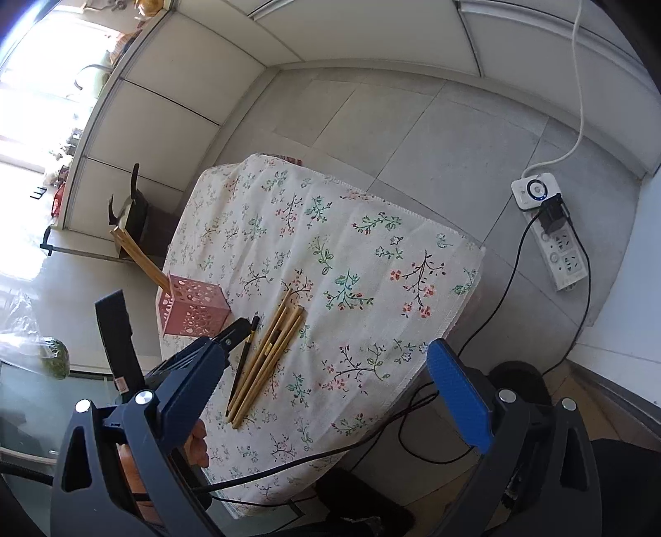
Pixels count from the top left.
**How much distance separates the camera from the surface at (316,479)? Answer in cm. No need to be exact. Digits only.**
26

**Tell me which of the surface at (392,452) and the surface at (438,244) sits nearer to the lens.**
surface at (438,244)

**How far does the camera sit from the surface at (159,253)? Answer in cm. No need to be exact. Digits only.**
103

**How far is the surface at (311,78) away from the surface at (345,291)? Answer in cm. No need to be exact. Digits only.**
103

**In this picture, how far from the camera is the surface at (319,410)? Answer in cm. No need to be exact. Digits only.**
25

